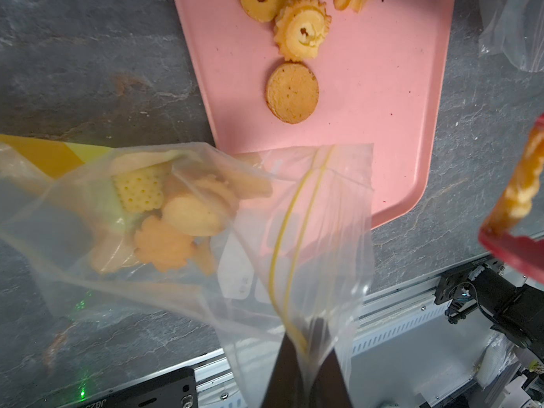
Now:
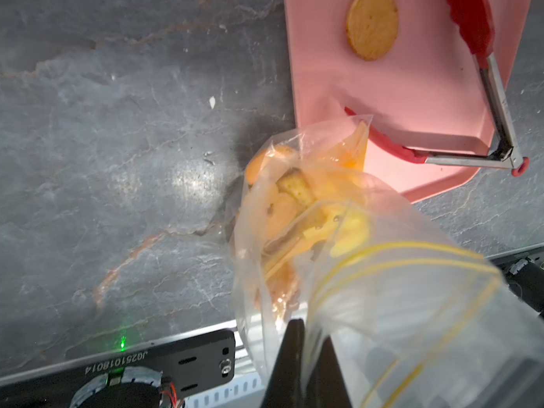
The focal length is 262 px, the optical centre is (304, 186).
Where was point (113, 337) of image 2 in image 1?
[68, 391]
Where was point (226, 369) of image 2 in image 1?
[187, 405]
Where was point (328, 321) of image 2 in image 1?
moved
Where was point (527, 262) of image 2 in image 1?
[484, 268]
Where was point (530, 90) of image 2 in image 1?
[464, 121]
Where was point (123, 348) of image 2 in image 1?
[82, 399]
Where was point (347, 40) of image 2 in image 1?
[269, 110]
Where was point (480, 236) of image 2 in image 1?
[435, 251]
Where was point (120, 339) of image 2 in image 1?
[79, 391]
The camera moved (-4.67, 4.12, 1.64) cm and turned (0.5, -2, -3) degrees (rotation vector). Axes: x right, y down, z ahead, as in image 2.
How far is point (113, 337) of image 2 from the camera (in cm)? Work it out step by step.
Same point in image 1: (68, 391)
Lens distortion: small, but non-square pixels can throw off triangulation
Depth ~ 21.6 cm
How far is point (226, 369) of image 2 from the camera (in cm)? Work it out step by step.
Same point in image 1: (187, 405)
Lens distortion: small, but non-square pixels can throw off triangulation
Depth ~ 28.7 cm
